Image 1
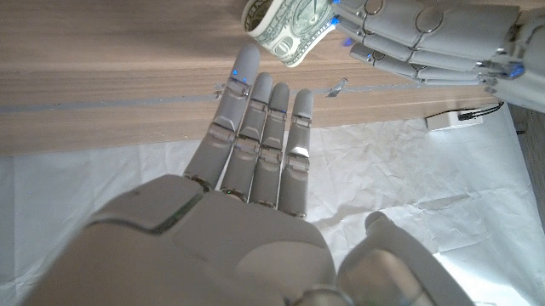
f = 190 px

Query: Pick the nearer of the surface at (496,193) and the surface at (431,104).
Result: The surface at (431,104).
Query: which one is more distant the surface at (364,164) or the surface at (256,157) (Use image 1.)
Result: The surface at (364,164).
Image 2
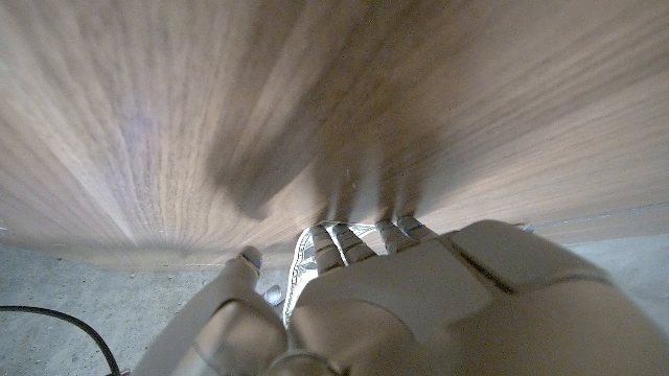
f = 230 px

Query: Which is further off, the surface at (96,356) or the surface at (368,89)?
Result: The surface at (96,356).
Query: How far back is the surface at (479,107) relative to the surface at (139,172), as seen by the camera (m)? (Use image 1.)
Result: 0.130m.
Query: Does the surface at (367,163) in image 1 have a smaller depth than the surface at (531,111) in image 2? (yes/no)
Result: No.
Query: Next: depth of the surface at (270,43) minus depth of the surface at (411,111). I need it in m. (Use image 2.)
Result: -0.023m.
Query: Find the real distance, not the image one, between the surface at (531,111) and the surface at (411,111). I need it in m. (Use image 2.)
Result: 0.041m.
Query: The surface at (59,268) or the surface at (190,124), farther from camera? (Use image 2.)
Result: The surface at (59,268).
